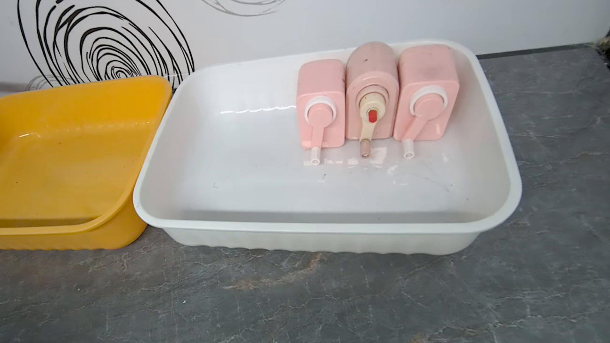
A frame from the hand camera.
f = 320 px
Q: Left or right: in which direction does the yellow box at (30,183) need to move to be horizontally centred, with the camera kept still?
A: right
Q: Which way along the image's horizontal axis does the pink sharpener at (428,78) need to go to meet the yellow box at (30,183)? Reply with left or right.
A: left
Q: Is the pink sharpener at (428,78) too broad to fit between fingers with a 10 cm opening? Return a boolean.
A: false
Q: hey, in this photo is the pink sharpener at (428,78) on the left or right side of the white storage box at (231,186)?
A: right
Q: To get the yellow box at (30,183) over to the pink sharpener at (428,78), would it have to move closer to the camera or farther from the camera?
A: closer
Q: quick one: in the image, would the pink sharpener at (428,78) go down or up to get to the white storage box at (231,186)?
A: down
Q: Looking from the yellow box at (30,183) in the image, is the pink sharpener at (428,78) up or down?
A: up
